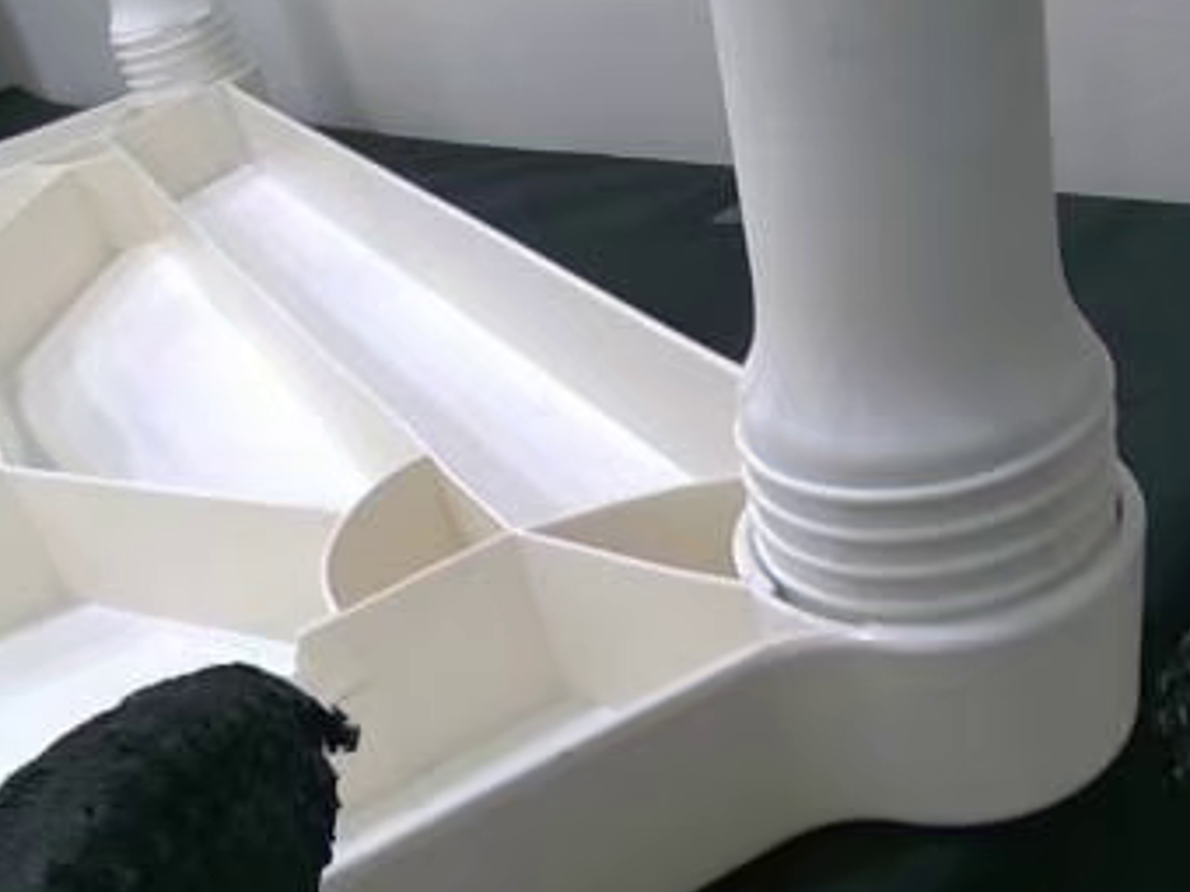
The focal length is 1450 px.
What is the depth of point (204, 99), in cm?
52.2
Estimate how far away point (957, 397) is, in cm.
17.9
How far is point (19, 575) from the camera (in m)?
0.288
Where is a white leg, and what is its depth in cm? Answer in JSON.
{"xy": [932, 477], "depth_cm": 18.2}
